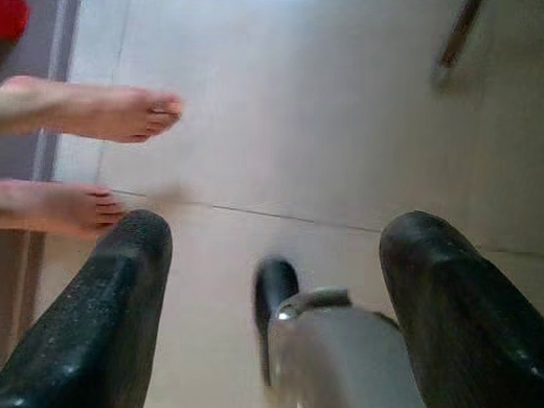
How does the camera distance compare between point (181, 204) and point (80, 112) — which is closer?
point (80, 112)

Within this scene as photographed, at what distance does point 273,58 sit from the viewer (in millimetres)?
672

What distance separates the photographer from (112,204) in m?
0.64

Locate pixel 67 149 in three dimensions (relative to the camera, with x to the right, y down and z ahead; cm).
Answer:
(-32.3, -8.7, 65.8)

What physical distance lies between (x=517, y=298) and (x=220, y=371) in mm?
639

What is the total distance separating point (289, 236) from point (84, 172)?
33.7cm

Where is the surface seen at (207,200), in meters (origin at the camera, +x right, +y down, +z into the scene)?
(-0.100, -0.005, 0.660)

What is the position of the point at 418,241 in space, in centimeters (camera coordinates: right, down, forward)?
(3.1, 0.8, 9.0)

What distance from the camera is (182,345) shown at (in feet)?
2.12

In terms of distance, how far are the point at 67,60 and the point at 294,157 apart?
39.0cm

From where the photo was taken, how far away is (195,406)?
641 millimetres

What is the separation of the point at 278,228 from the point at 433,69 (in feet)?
1.11

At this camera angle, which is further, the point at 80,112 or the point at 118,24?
the point at 118,24

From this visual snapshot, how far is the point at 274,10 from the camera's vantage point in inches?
26.68

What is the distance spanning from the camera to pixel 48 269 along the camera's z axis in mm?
653

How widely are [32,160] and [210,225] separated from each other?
29.7 cm

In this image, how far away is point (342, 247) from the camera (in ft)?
2.17

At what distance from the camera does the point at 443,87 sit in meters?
0.67

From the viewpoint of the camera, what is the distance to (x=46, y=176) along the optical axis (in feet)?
2.14

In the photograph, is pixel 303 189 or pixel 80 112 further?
pixel 303 189

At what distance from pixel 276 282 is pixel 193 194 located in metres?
0.19
